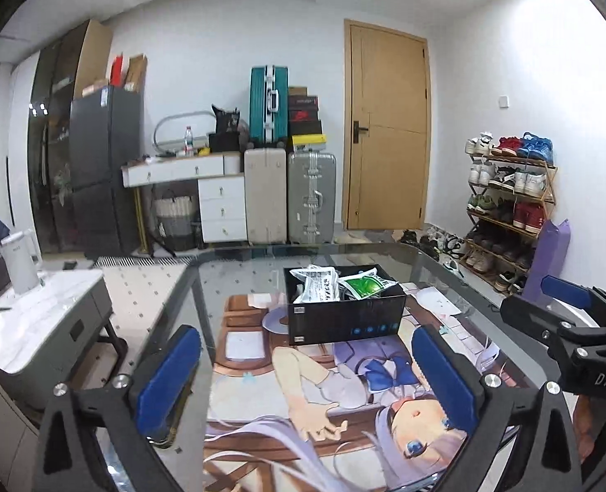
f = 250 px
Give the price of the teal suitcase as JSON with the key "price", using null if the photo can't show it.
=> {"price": null}
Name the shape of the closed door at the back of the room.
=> Tall rectangle
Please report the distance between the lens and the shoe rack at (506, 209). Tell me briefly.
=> 49.0 inches or so.
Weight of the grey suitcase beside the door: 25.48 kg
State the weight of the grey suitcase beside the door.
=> 25.48 kg
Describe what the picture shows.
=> A room seen from above a glass table with an anime-style picture on it and a black box of packets, with dark gripper jaws with blue pads in the foreground and suitcases, a wooden door and a rack of shoes behind.
